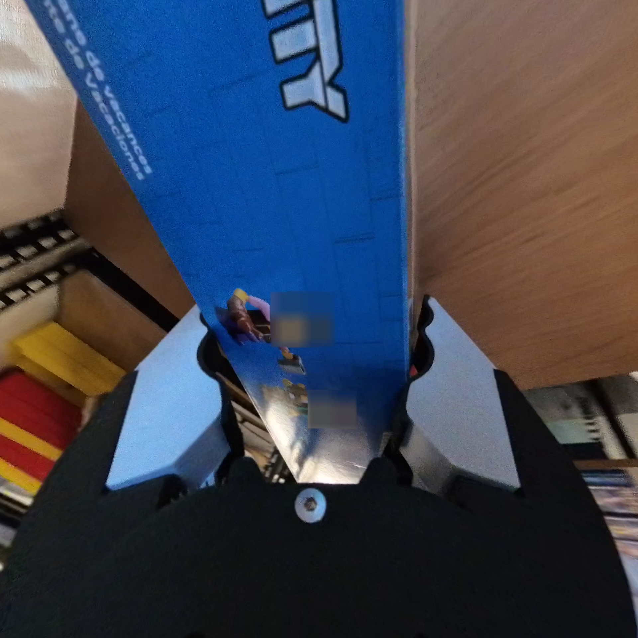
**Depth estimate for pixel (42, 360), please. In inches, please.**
26.1 in

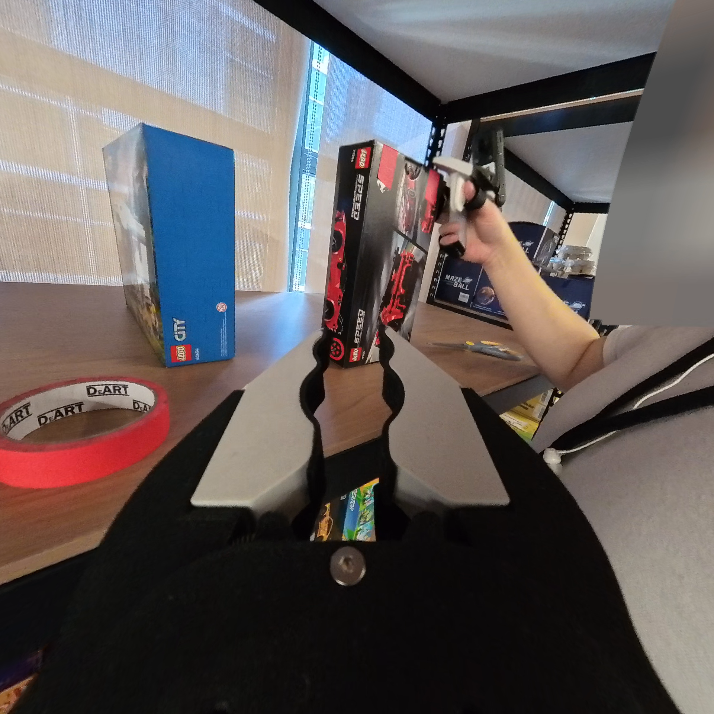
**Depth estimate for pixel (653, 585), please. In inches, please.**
5.7 in

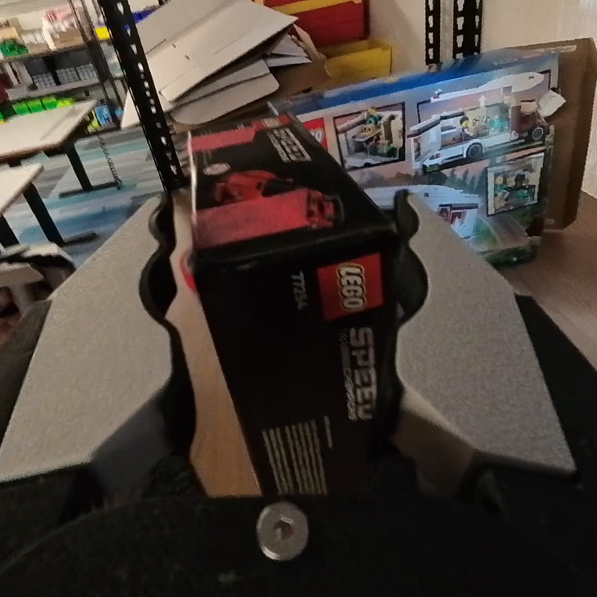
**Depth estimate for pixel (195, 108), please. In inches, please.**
32.0 in

